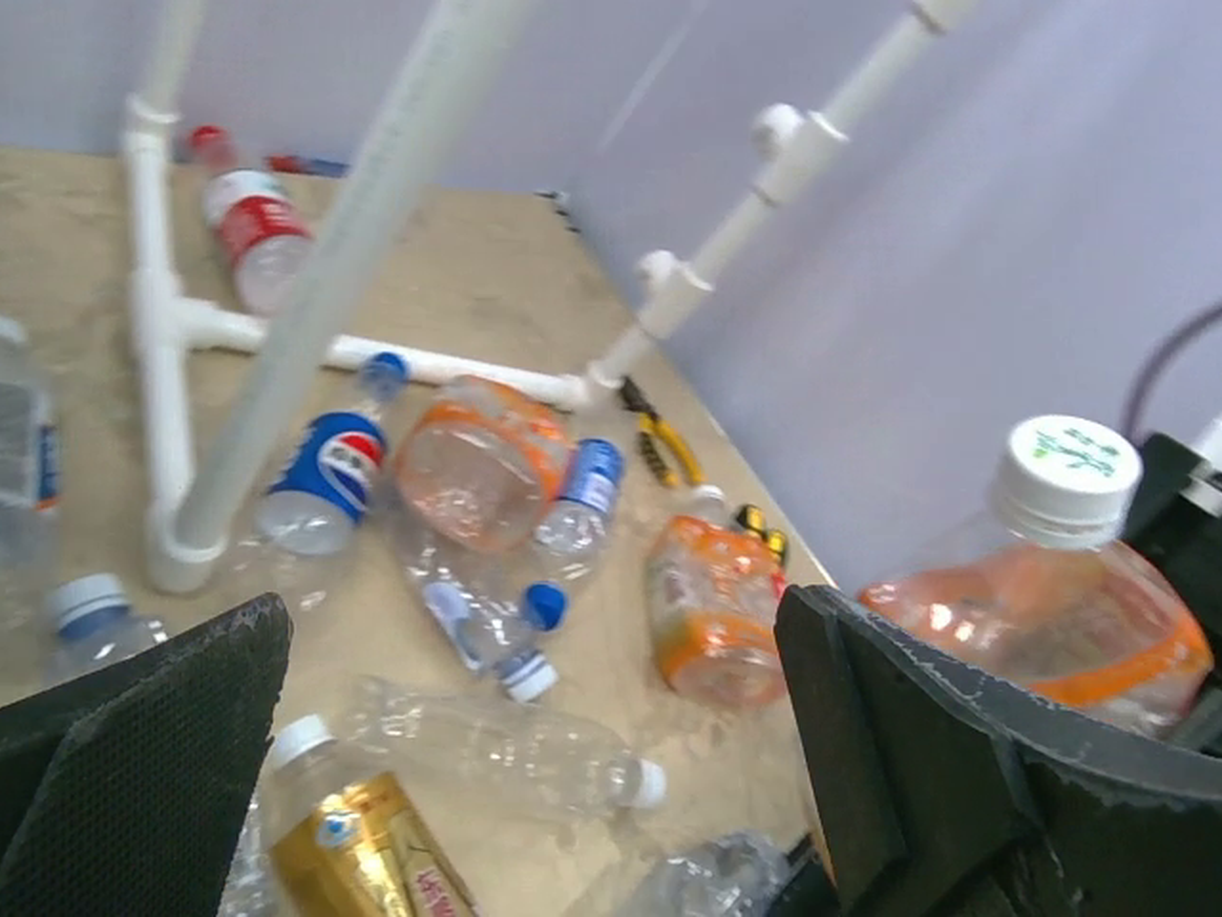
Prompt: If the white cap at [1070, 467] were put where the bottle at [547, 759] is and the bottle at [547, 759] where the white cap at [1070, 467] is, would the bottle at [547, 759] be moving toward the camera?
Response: Yes.

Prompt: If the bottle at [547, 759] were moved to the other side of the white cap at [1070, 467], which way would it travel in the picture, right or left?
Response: Right.

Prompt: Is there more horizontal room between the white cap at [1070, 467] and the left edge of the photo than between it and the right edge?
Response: Yes.

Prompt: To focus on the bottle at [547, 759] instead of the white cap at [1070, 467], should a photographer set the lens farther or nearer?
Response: Farther.

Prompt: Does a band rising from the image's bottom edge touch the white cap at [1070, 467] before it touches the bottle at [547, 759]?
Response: No.

